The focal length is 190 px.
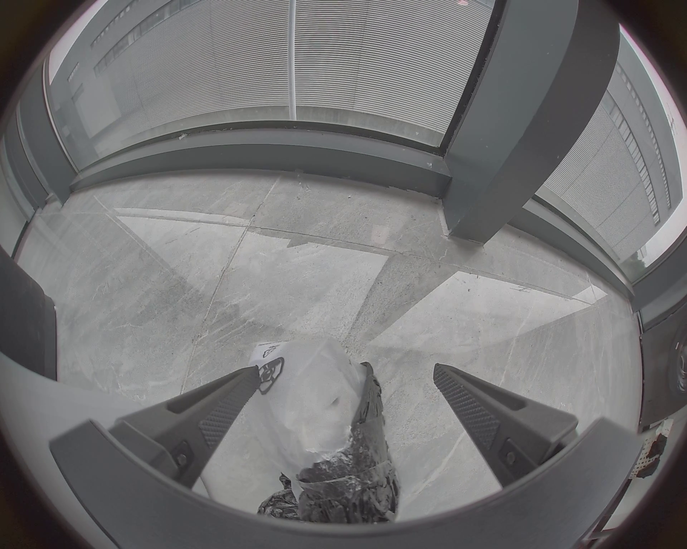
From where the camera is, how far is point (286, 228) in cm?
19.7

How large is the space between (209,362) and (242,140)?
0.951 feet

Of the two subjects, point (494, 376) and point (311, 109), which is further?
point (311, 109)

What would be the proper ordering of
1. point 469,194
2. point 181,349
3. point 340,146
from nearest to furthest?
point 181,349 → point 469,194 → point 340,146

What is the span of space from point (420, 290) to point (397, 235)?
69 millimetres

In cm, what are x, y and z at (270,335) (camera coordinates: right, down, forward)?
(-6.0, 5.0, 14.6)

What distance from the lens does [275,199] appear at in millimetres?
216

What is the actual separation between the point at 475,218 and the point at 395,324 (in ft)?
0.525

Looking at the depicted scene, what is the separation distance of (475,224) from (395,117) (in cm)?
20.4

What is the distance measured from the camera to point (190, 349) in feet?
0.431

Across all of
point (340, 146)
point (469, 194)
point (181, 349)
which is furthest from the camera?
point (340, 146)

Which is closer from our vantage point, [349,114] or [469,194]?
[469,194]

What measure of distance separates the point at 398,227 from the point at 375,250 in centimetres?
4.7

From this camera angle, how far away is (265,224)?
19.7 centimetres

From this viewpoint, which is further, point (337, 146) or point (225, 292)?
point (337, 146)

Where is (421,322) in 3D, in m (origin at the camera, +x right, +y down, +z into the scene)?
(0.075, 0.044, 0.163)

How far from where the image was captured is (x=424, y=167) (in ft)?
0.733

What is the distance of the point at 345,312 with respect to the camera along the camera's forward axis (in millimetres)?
161

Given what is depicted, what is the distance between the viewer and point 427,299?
0.174 meters

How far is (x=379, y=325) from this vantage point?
6.25 inches

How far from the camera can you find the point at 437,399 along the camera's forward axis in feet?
0.439

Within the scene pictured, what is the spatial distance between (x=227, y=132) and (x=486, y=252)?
44.1 cm

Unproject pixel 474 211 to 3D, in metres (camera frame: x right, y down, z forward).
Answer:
(0.153, -0.074, 0.180)
